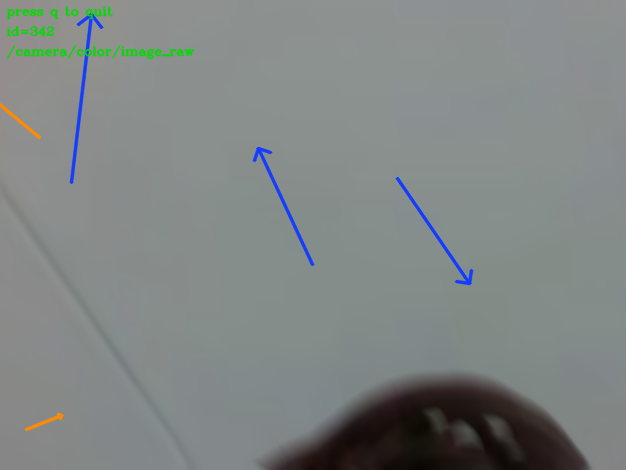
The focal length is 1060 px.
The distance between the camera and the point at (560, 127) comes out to 37.1 centimeters.
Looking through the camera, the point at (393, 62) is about 39.7 centimeters away.
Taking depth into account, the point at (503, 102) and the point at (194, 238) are 18.2 centimeters apart.
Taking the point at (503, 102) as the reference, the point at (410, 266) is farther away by 5.9 centimeters.
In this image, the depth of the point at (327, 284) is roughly 47.0 centimeters.
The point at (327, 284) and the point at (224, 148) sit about 7.4 centimeters from each other.
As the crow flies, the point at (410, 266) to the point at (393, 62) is 8.8 centimeters.
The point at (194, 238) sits 50.3 centimeters from the camera.
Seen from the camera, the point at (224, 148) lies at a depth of 46.6 centimeters.
